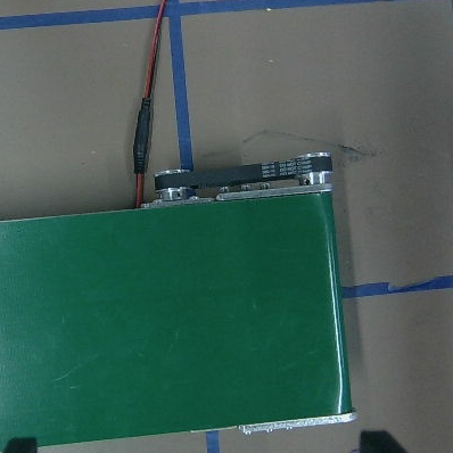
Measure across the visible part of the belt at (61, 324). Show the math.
Real size ≈ 14.8 cm
Edges: (52, 217), (71, 442)
Size in the image = sqrt((71 - 52)^2 + (442 - 217)^2) = 226 px
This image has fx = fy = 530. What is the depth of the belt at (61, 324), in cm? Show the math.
Depth = focal length * real size / size in the image = 530 * 14.8 / 226 = 34.7 cm
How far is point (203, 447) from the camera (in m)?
0.419
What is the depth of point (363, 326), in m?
0.427
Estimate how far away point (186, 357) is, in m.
0.352
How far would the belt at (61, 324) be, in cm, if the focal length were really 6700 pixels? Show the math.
Depth = focal length * real size / size in the image = 6700 * 14.8 / 226 = 438.8 cm
